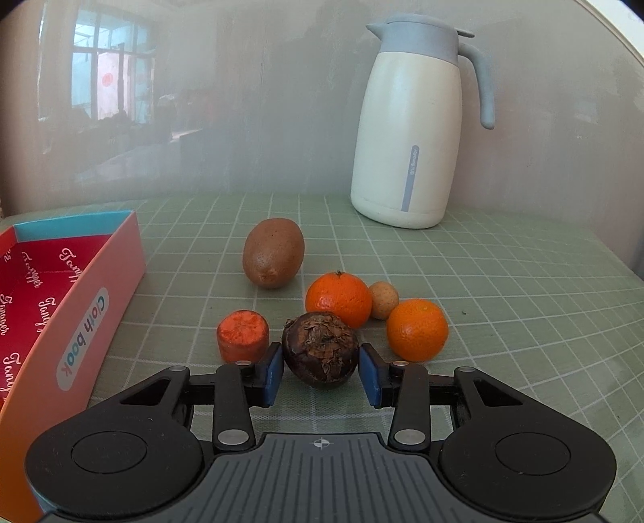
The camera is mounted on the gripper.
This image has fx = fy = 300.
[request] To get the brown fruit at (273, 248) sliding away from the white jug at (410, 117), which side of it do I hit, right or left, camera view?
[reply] Right
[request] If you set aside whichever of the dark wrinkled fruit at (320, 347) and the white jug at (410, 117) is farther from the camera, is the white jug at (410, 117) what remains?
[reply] No
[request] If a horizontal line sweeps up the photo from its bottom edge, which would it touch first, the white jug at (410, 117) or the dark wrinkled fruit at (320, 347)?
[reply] The dark wrinkled fruit
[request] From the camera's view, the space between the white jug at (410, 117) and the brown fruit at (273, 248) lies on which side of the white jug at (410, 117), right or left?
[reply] Left
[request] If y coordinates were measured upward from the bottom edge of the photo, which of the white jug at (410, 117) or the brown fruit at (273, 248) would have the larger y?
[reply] The white jug
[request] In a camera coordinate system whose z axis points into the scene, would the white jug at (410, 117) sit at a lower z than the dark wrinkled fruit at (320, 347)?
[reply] No
